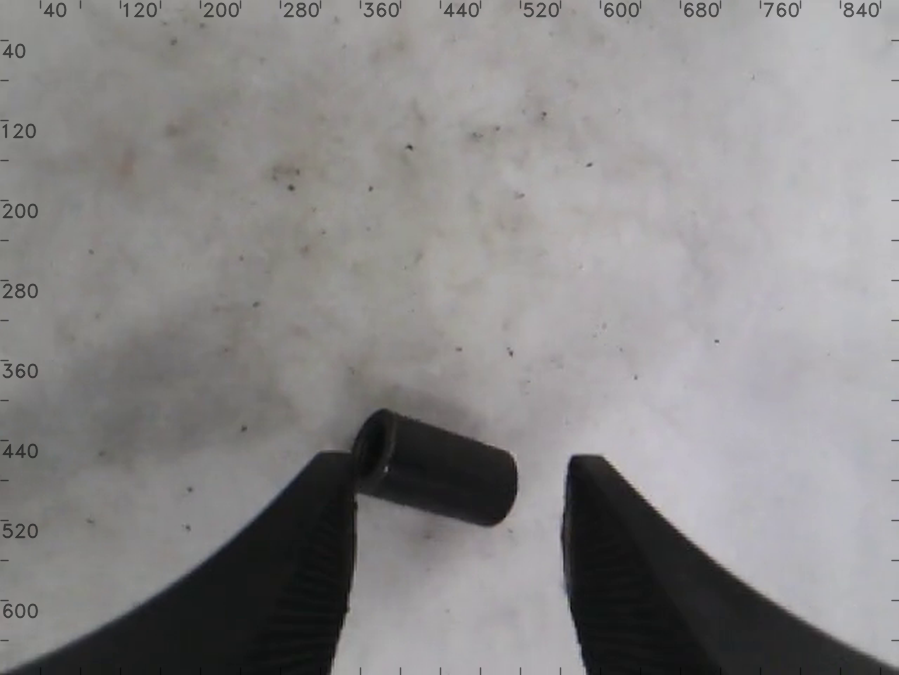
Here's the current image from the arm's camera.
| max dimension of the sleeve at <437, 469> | 3.7 cm |
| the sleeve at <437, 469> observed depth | 14.4 cm |
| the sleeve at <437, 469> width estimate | 1.7 cm |
